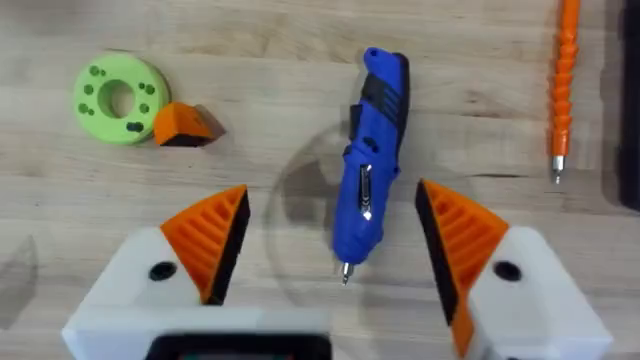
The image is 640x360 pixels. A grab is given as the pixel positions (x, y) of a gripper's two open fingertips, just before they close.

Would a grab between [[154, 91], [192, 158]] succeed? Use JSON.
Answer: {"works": true}

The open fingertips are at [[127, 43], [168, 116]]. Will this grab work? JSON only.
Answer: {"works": false, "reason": "finger_hits_object"}

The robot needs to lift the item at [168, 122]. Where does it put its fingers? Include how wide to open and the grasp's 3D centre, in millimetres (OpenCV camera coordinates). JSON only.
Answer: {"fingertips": [[146, 142], [210, 118]], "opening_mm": 60, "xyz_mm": [-127, -39, 319]}

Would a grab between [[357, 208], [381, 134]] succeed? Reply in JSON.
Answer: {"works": false, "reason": "too_narrow"}

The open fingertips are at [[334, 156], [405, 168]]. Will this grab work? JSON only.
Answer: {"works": true}

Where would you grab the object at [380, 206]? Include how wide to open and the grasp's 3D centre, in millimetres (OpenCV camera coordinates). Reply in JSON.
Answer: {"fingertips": [[330, 166], [407, 176]], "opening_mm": 78, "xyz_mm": [45, -4, 366]}

